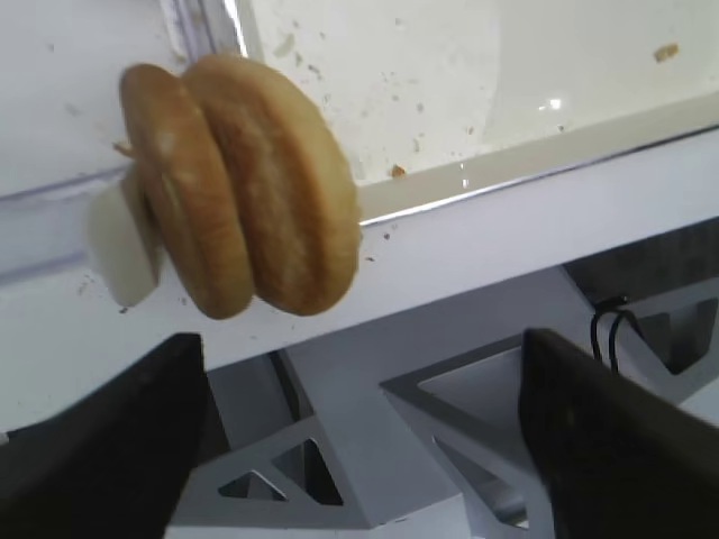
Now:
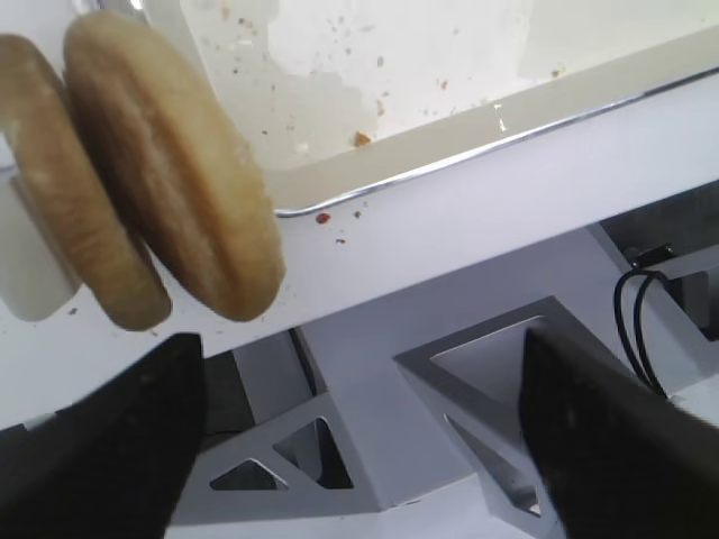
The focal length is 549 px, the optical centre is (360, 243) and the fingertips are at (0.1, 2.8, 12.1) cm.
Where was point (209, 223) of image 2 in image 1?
[310, 225]
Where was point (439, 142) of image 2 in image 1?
[466, 177]
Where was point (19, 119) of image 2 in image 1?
[174, 131]
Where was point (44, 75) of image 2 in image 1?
[194, 99]
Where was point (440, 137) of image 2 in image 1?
[467, 173]
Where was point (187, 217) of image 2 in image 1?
[286, 219]
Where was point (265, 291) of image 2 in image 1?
[345, 284]
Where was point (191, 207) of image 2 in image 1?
[294, 211]
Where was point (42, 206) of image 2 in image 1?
[185, 200]
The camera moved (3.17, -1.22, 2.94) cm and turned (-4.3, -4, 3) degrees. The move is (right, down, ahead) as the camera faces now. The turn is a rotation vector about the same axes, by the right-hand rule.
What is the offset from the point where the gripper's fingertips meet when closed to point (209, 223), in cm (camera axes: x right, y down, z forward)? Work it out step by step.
Match in image 1: (310, 225)
Lens distortion: small
Without the rotation = (310, 225) rotated by (4.3, 4, -3) degrees = (346, 185)
Shift in x = 346 - 209 = 137 px
Pixels from centre = 346 - 360 = -14 px
Depth = (focal length * move right - pixels from centre * move ahead) / shift = (549 * 3.17 - (-14) * 2.94) / 137 = (1740.33 - (-41.16)) / 137 = 1781.49 / 137 = 13.0 cm
Right of the camera = (x - centre x) * depth / focal length = (209 - 360) * 13.0 / 549 = -3.6 cm
Down from the camera = (y - centre y) * depth / focal length = (223 - 243) * 13.0 / 549 = -0.5 cm
From the fingertips = (right, down, depth) - fingertips = (-3.6, -0.5, 13.0) - (0.1, 2.8, 12.1) = (-3.7, -3.3, 0.9) cm
Between the fingers? no
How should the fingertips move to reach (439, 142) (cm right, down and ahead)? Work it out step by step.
Match in image 1: (466, 177)
Lens distortion: small
Without the rotation = (466, 177) rotated by (4.3, 4, -3) degrees = (503, 127)
Shift in x = 503 - 439 = 64 px
Pixels from centre = 503 - 360 = 143 px
Depth = (focal length * move right - pixels from centre * move ahead) / shift = (549 * 3.17 - 143 * 2.94) / 64 = (1740.33 - 420.42) / 64 = 1319.91 / 64 = 20.6 cm
Right of the camera = (x - centre x) * depth / focal length = (439 - 360) * 20.6 / 549 = 3.0 cm
Down from the camera = (y - centre y) * depth / focal length = (142 - 243) * 20.6 / 549 = -3.8 cm
From the fingertips = (right, down, depth) - fingertips = (3.0, -3.8, 20.6) - (0.1, 2.8, 12.1) = (2.9, -6.6, 8.5) cm
Between the fingers? no
